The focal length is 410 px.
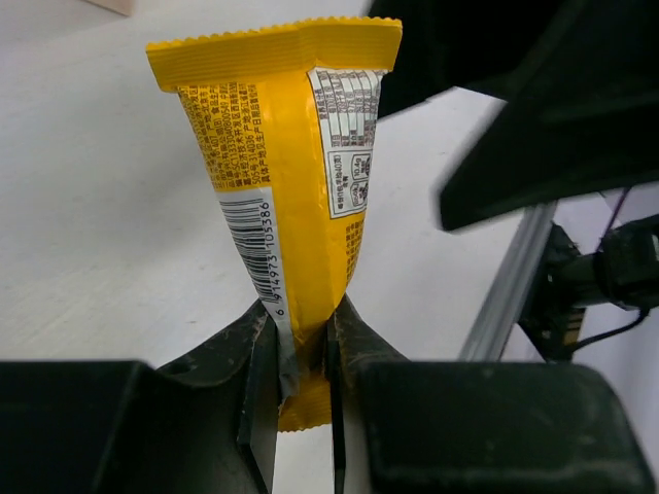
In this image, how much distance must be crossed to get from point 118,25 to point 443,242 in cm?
35.4

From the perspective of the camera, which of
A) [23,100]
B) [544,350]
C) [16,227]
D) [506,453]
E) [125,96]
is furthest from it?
[544,350]

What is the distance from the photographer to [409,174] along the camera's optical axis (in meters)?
0.440

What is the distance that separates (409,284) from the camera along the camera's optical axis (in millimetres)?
388

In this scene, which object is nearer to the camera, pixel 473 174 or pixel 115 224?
pixel 473 174

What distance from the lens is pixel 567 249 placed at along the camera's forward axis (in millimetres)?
564

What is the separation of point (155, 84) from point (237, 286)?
0.165 meters

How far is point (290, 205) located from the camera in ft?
0.354

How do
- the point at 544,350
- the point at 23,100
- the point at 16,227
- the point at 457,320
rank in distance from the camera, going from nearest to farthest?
the point at 16,227 < the point at 23,100 < the point at 457,320 < the point at 544,350

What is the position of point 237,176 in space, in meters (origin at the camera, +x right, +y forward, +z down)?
(-0.022, 0.106, -0.020)

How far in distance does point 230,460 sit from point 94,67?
30.6 centimetres

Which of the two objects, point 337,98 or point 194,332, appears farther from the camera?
point 194,332

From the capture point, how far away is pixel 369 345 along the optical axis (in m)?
0.090

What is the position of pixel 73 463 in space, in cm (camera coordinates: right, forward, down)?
(-1.8, 3.0, 1.6)

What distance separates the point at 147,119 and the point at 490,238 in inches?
15.57

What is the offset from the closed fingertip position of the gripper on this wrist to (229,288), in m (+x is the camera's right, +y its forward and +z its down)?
(-0.060, 0.138, 0.010)

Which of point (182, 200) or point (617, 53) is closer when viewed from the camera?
point (617, 53)

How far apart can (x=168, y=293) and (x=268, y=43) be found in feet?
0.654

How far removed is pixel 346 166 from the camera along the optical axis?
4.31 inches

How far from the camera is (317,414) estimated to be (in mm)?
131

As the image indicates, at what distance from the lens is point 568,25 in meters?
0.095

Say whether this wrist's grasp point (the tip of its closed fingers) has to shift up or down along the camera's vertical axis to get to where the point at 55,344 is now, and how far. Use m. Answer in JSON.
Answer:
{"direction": "down", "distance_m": 0.035}

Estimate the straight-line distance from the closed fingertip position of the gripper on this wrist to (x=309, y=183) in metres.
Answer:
0.055

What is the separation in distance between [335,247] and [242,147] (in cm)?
3.7

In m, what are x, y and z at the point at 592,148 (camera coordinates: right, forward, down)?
(0.072, 0.106, -0.027)

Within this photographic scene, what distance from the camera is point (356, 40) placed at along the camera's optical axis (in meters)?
0.106

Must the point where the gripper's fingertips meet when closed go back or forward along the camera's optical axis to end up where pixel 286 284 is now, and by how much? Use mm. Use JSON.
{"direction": "back", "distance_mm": 36}
